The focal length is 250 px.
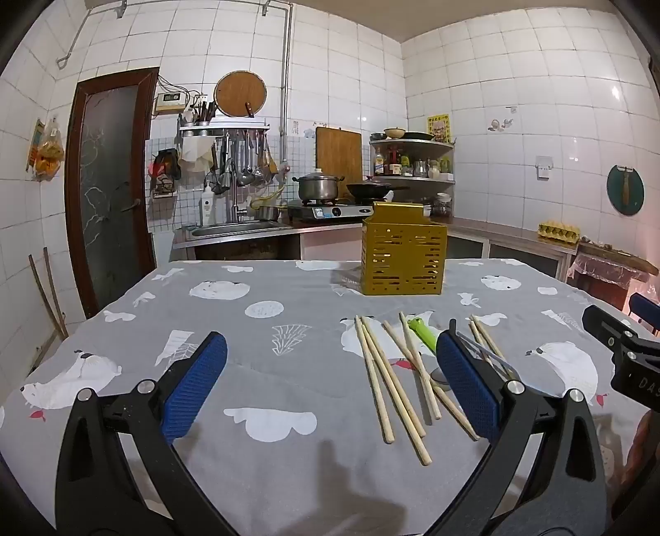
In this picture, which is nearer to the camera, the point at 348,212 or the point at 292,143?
the point at 348,212

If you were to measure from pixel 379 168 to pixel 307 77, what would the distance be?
3.242ft

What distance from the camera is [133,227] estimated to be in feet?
4.05

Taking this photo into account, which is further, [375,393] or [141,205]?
[141,205]

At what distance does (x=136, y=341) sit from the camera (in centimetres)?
25.7

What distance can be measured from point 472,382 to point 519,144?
2108 mm

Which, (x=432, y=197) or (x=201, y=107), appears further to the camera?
(x=432, y=197)

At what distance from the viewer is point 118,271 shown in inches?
48.15

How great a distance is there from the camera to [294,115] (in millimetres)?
1628

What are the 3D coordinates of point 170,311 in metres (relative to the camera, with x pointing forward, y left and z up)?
(0.349, 0.258, -0.080)

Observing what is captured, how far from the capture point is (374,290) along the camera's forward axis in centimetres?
45.3

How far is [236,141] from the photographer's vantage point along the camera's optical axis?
142.8 centimetres

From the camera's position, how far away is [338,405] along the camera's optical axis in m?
0.20

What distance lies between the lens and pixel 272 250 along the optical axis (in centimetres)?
128.3

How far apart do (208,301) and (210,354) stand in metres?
0.35

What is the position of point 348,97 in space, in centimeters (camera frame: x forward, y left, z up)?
(182.5, -16.2, 139.0)

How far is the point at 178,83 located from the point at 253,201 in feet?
3.33

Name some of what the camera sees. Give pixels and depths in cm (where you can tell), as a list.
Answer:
- chopsticks [386, 379]: 23.1 cm
- sink [235, 227]
- stove [330, 210]: 138.5 cm
